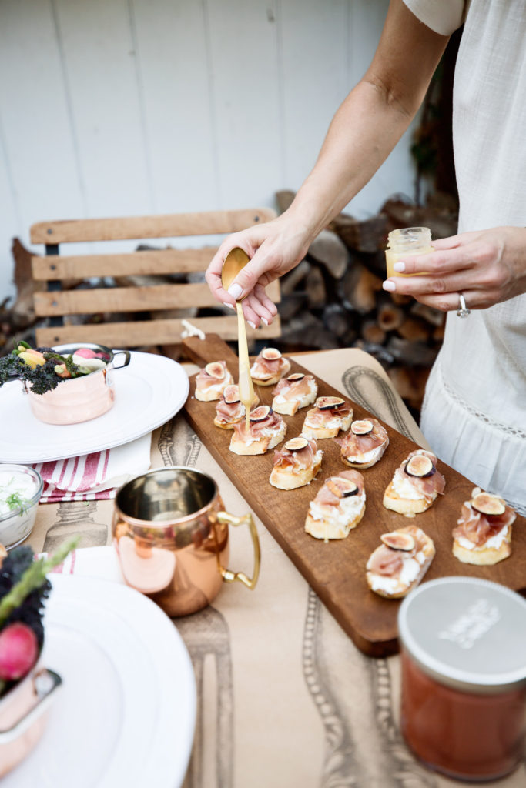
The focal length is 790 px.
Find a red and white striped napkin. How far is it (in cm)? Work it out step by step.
Location: (95, 472)
Endpoints: (44, 488), (149, 455)
Size in the image = √((149 - 44)² + (488 - 455)²) = 110 px
Real size ≈ 10.9 cm
Depth = focal length · real size / size in the image = 790 · 10.9 / 110 = 78.3 cm
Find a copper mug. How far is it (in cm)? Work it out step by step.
Location: (176, 538)
Endpoints: (143, 473), (209, 601)
Size in the image = √((209 - 143)² + (601 - 473)²) = 144 px
Real size ≈ 10.8 cm
Depth = focal length · real size / size in the image = 790 · 10.8 / 144 = 59.2 cm
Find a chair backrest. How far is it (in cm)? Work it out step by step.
Location: (144, 274)
Endpoints: (35, 293), (276, 282)
Size in the image = √((276 - 35)² + (293 - 282)²) = 241 px
Real size ≈ 43.7 cm
Depth = focal length · real size / size in the image = 790 · 43.7 / 241 = 143.2 cm
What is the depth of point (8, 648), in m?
0.473
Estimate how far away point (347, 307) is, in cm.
184.9
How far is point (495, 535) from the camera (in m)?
0.634
